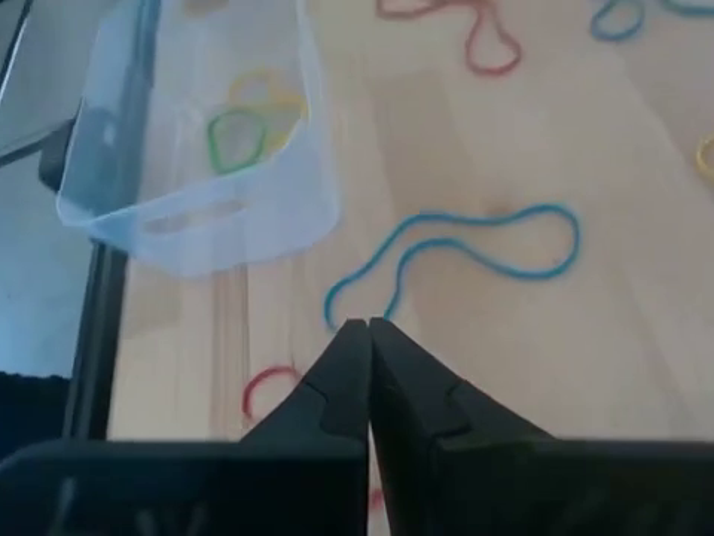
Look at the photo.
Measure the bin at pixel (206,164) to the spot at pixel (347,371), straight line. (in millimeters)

297 mm.

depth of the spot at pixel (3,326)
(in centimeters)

148.3 cm.

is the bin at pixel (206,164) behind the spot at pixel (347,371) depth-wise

Yes.

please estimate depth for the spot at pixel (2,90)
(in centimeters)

228.4 cm.

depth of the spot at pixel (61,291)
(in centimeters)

147.6 cm.

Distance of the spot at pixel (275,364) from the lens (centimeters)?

25.2 cm.

